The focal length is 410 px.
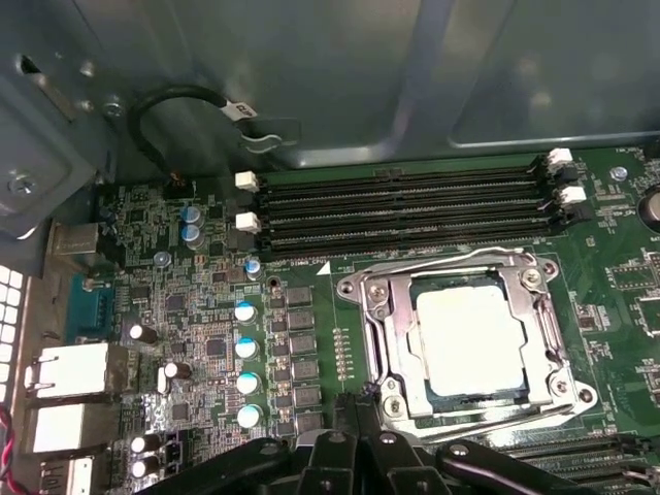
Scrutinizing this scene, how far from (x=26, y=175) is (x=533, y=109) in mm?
198

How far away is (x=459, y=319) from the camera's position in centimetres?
17.4

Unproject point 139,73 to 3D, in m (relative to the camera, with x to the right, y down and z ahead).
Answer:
(-0.065, -0.062, 0.140)

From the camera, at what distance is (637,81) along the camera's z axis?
172 millimetres

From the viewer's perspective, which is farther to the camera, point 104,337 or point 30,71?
point 104,337

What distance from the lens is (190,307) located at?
18.0 centimetres

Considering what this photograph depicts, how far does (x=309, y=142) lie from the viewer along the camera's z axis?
19.4 centimetres

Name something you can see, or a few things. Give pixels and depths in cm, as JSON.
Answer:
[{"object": "cpu", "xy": [473, 338], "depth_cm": 17.1}]

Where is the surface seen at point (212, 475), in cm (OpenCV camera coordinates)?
(-2.5, 4.9, 8.9)

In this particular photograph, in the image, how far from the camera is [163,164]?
0.18 m

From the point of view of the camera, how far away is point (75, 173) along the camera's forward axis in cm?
14.0

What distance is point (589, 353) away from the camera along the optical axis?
17.8 centimetres

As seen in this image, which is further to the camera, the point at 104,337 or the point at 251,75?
the point at 104,337

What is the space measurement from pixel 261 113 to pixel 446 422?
5.82 inches

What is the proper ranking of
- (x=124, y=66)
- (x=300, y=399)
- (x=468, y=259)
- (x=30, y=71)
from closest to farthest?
(x=30, y=71) → (x=124, y=66) → (x=300, y=399) → (x=468, y=259)

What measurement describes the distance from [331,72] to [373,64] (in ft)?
0.05

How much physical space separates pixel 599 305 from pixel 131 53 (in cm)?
21.6

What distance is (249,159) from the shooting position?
195 mm
